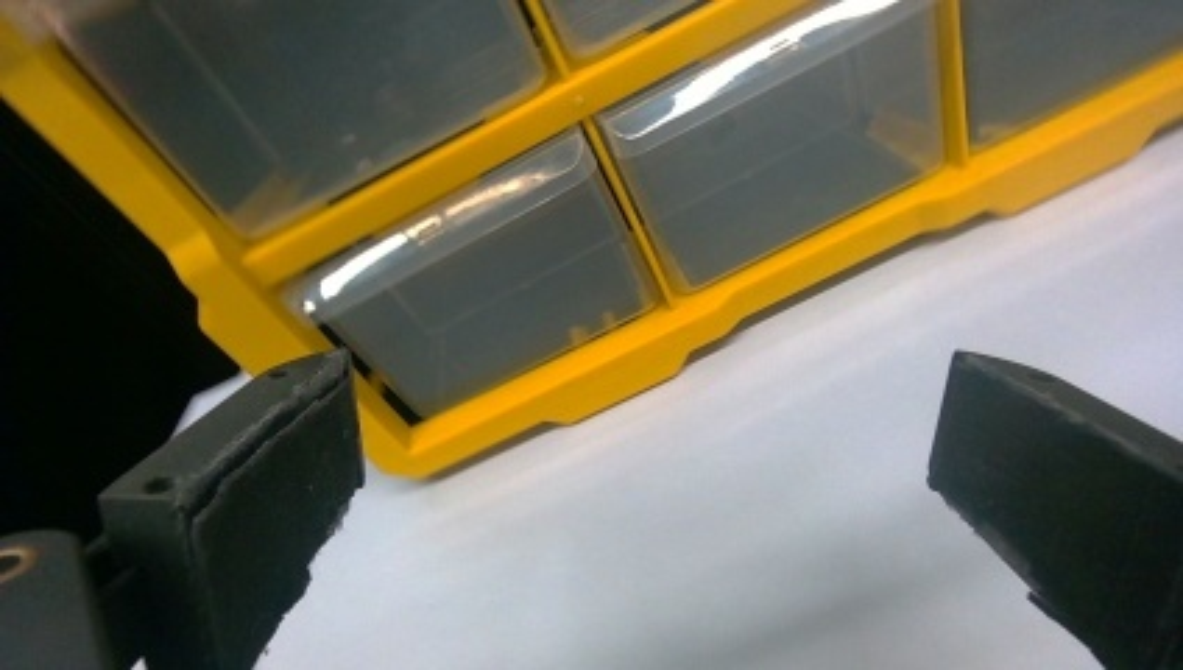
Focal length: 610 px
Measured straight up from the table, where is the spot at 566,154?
102 millimetres
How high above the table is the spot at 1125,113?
21 millimetres
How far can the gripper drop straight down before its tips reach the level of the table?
95 millimetres
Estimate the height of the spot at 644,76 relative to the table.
111 millimetres
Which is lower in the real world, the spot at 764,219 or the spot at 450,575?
the spot at 450,575
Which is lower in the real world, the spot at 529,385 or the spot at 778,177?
the spot at 529,385
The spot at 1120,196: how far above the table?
0 millimetres
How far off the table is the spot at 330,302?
95 millimetres
